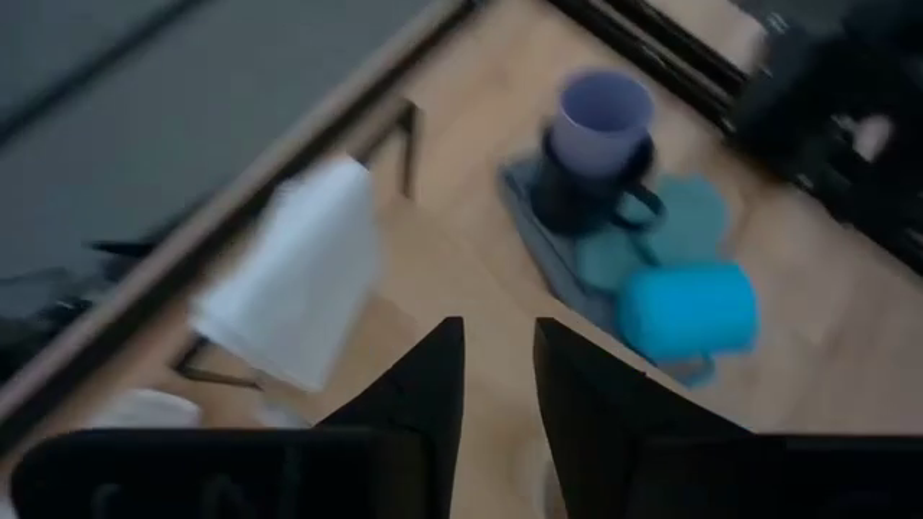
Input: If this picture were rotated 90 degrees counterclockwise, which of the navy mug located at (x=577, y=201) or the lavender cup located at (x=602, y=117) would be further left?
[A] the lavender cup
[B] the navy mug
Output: [A]
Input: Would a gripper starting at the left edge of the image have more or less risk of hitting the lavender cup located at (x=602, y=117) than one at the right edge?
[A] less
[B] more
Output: [A]
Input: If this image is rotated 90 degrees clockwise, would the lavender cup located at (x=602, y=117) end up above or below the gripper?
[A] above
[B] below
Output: [B]
